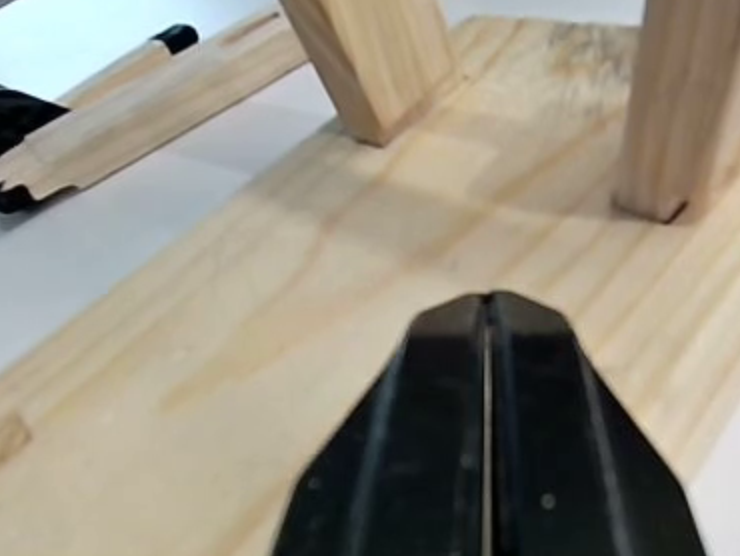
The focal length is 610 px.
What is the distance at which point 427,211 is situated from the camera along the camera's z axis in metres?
0.147

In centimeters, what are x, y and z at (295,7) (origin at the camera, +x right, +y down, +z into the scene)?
(-1.8, -6.8, 16.0)

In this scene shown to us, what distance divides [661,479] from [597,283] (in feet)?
0.195

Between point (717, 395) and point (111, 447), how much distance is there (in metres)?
0.117

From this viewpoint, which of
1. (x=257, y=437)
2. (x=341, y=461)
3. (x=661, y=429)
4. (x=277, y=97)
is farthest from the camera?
(x=277, y=97)

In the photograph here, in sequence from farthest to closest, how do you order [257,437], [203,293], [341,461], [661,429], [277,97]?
[277,97], [203,293], [257,437], [661,429], [341,461]

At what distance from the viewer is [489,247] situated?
13.2 centimetres

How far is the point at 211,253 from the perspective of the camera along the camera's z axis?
0.170 meters

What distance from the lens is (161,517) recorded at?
11.3cm

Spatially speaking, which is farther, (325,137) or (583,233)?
(325,137)

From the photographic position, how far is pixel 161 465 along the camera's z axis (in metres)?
0.122

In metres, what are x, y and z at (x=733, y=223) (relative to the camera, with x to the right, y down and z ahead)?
(0.071, -0.011, 0.110)

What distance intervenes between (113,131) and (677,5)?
24.9 cm

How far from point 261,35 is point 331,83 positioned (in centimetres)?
14.4

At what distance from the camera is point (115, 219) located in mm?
258

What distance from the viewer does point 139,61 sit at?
33.9 cm

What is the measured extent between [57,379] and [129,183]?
0.472 feet

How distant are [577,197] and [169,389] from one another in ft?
0.321

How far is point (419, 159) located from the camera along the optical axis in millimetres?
162

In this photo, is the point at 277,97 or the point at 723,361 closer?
the point at 723,361

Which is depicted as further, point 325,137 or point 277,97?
point 277,97

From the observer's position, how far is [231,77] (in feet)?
0.955

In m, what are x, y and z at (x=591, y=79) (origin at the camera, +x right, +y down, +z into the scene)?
(0.059, -0.054, 0.158)
